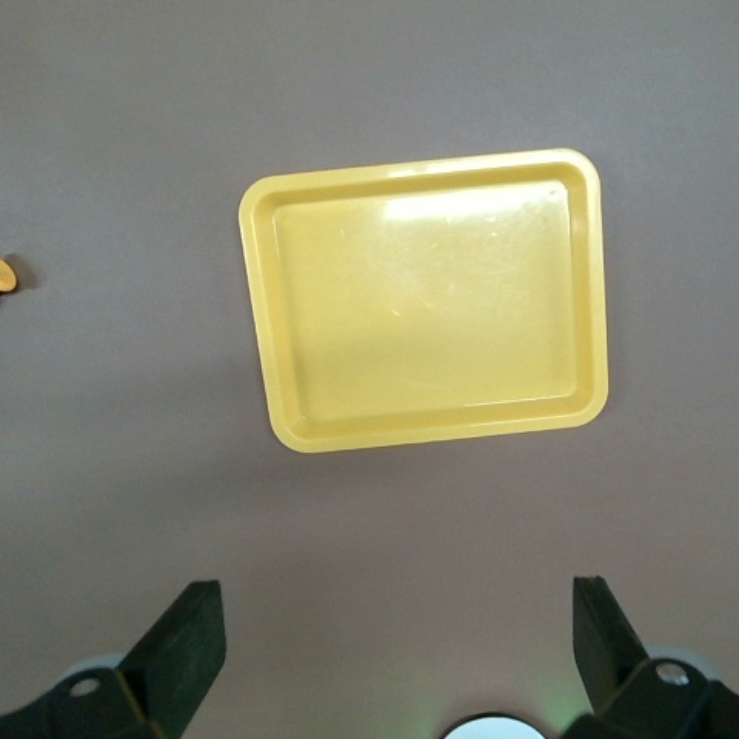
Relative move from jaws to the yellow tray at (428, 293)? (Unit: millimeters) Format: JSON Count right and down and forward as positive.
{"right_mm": 6, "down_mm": -87, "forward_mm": 436}
